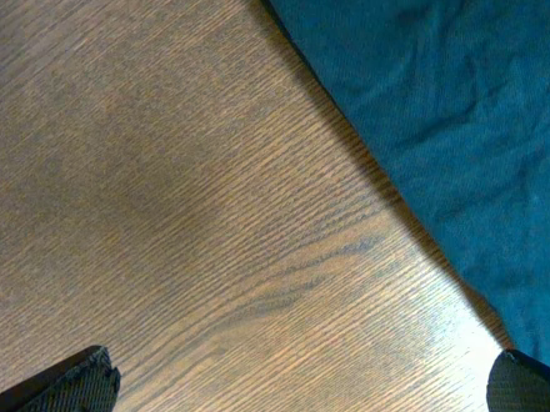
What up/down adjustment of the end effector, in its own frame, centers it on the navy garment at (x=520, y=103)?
4.4 cm up.
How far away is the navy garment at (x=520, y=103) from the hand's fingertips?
16.2 cm.
